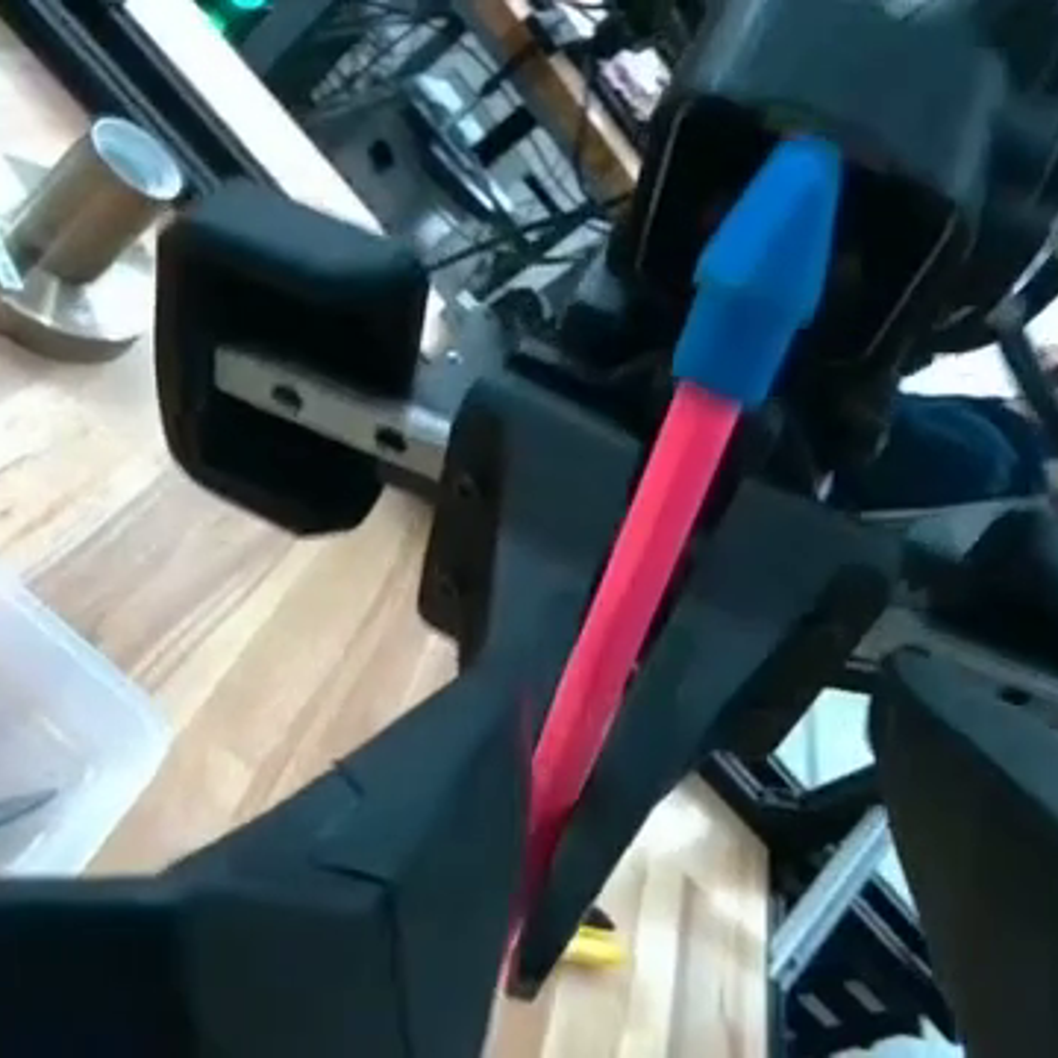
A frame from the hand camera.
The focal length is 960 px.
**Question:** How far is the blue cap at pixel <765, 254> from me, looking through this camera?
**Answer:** Somewhere near 4 inches.

